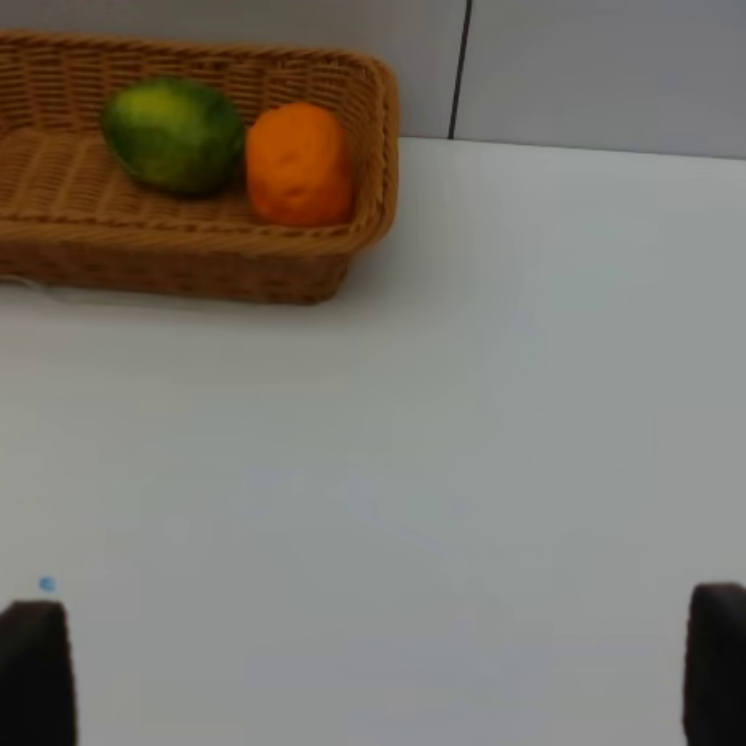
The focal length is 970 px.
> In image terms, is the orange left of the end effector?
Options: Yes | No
Yes
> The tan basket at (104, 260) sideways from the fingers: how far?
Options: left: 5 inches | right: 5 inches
left: 5 inches
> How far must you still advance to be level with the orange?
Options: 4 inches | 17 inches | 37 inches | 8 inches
17 inches
